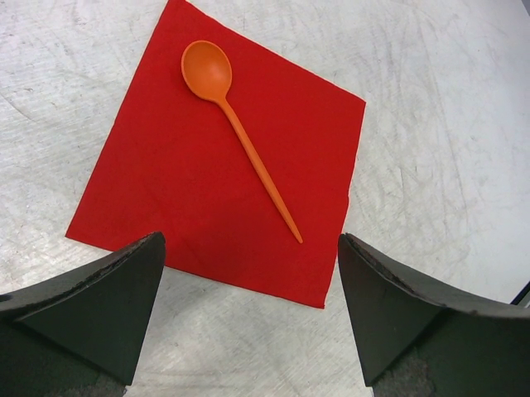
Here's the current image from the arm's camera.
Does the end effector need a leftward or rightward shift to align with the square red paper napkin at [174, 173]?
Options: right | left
left
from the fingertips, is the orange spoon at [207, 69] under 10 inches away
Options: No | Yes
Yes
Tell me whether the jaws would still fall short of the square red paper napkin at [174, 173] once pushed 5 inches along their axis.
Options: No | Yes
No
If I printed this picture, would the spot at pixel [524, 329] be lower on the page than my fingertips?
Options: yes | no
yes
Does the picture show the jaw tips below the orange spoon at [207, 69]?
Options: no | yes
yes
